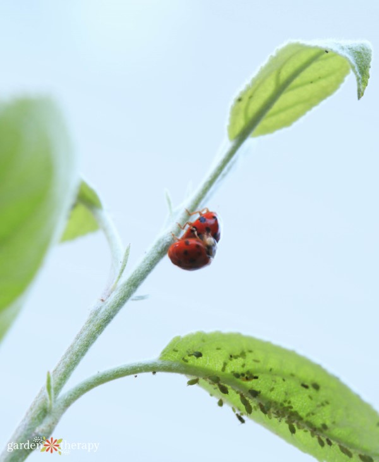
Need depth of the green leaf at pixel (296, 83) from the camera. Use millimeters. Return JSON.
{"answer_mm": 104}

Find the distance between the ladybug at pixel (192, 252) and the camera. Use millimeters. Return JSON.
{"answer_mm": 117}

How far is the green leaf at pixel (296, 83) away from the mating ladybug pair at pixel (196, 242) (millimeters)? Return JSON.
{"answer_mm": 26}

